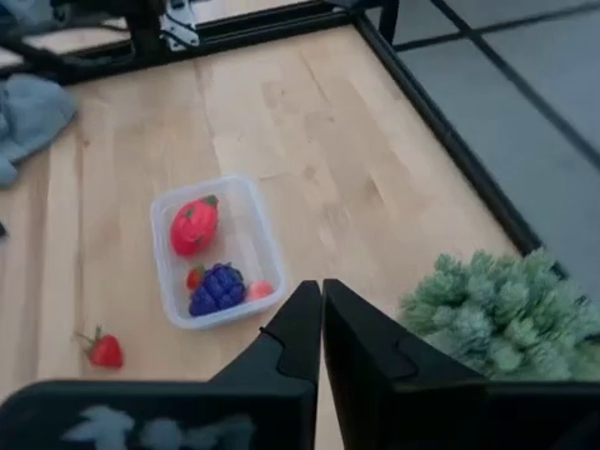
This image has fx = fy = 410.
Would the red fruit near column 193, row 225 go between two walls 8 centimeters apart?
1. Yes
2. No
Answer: 1
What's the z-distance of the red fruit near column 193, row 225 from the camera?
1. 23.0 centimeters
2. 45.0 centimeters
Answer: 2
